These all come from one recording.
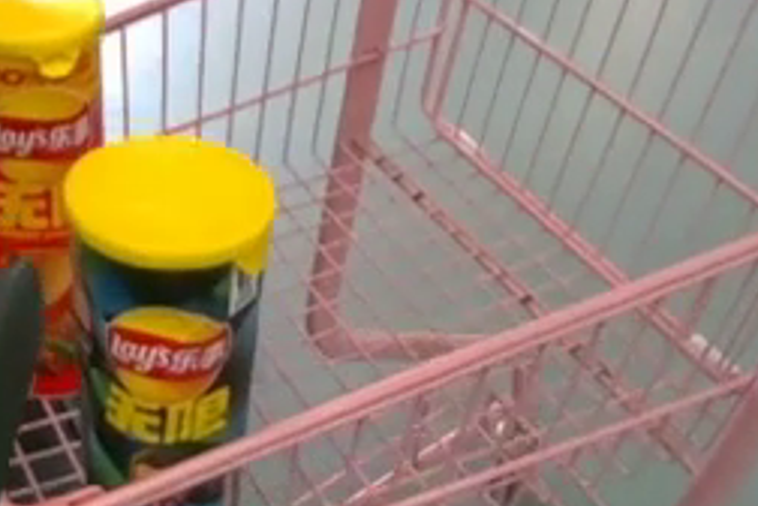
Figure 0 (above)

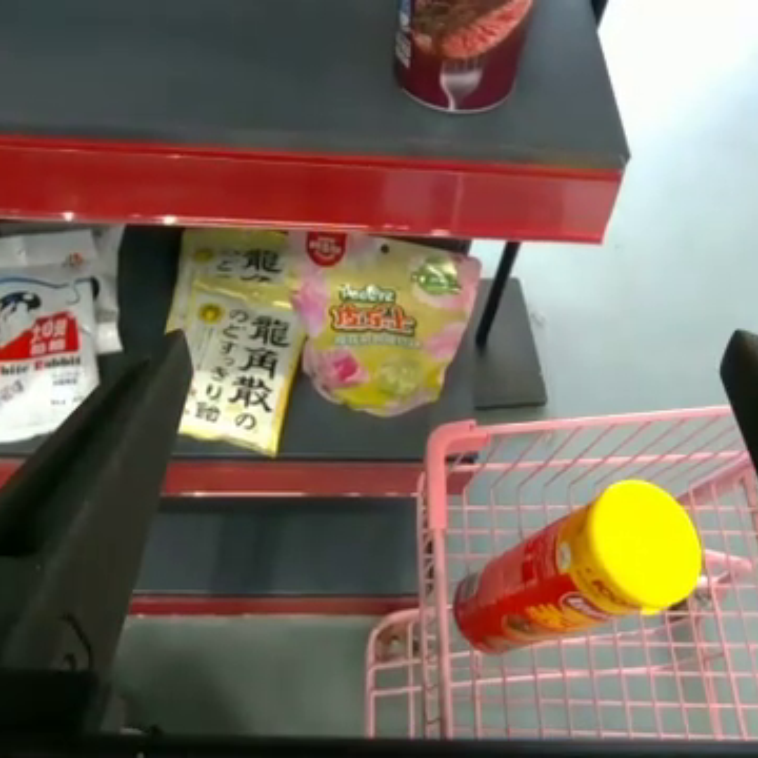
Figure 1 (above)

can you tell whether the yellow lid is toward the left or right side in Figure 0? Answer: Left.
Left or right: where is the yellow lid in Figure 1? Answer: Right.
